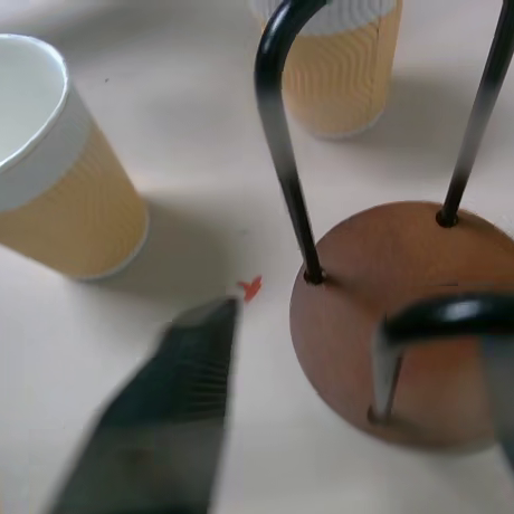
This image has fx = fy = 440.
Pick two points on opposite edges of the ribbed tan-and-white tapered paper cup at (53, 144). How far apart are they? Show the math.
Real size: about 9.0 cm
Edges: (53, 48), (53, 267)
Size in pixels = 267 - 48 = 219 px
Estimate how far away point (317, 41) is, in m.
0.178
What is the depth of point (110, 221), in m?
0.191
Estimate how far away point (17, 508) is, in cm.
17.4
